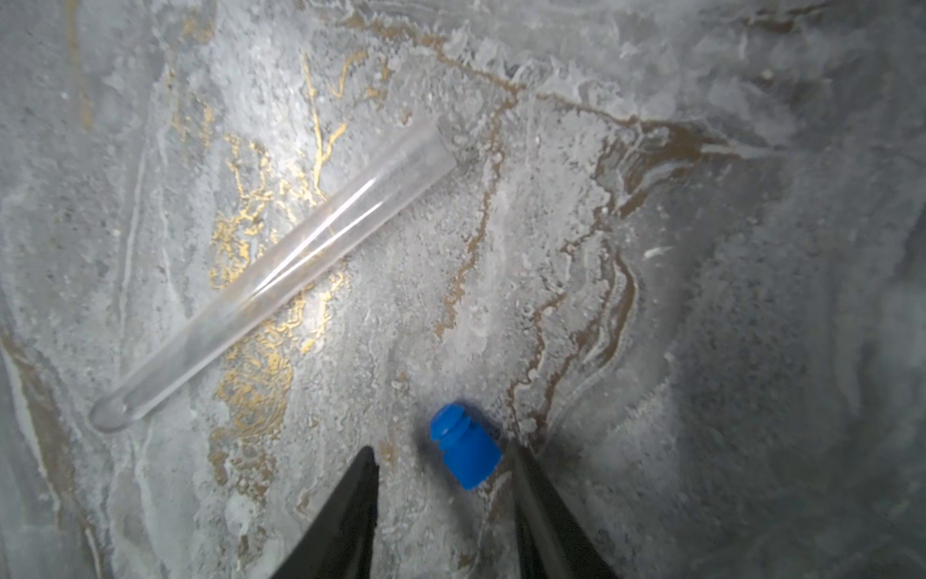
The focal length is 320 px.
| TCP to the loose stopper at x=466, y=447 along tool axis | 0.6 centimeters |
